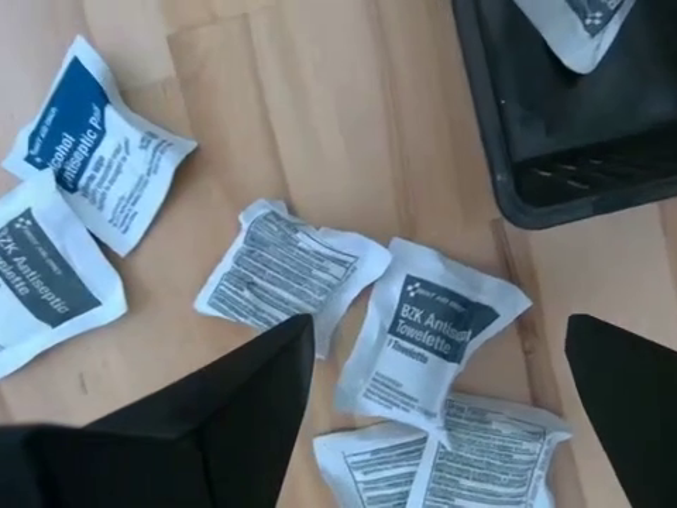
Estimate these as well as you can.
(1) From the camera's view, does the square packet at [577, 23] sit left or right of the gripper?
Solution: right
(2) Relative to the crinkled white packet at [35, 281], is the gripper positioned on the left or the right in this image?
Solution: right
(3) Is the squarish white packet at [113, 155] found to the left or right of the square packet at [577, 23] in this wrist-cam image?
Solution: left
